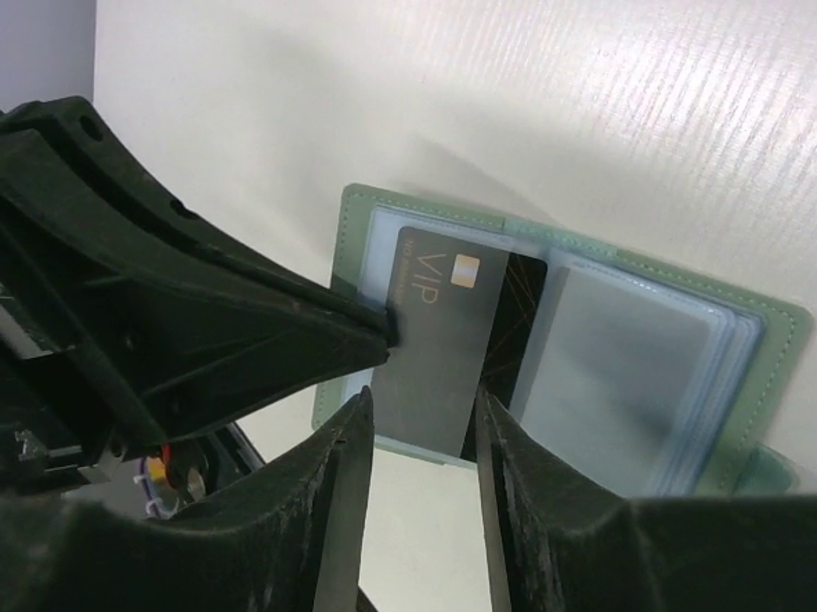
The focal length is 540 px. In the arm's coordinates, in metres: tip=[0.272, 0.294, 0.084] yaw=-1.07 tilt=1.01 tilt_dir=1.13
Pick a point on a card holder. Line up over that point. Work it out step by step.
Card holder: pixel (751, 335)
Going straight down, the gripper lands at: (551, 373)
Error right in the image ≈ 0.064 m
Error up in the image ≈ 0.017 m
Image right, in the arm's axes = (cos(yaw), sin(yaw)) = (cos(-1.07), sin(-1.07)) = (0.480, -0.877)
Image up, in the arm's axes = (-sin(yaw), cos(yaw)) = (0.877, 0.480)
Move = error right × image right + error up × image up = 0.064 × (0.480, -0.877) + 0.017 × (0.877, 0.480) = (0.046, -0.048) m
Target = tip + move = (0.272, 0.294) + (0.046, -0.048) = (0.318, 0.246) m
Length of the move = √(0.046² + (-0.048)²) = 0.066 m
Lined up already (within 0.02 m)? 0.066 ≥ 0.02, so no
